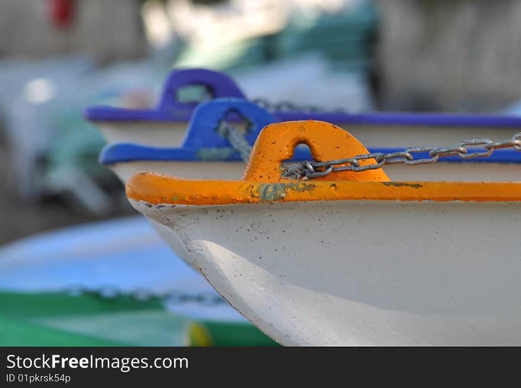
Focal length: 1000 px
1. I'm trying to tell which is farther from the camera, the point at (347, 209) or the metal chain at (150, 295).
The metal chain at (150, 295).
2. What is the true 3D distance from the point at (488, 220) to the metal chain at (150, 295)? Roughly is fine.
1.4m.
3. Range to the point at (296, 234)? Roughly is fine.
1.6m.
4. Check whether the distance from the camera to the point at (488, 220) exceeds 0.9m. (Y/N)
Y.
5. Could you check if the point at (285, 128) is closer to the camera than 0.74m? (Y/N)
N.
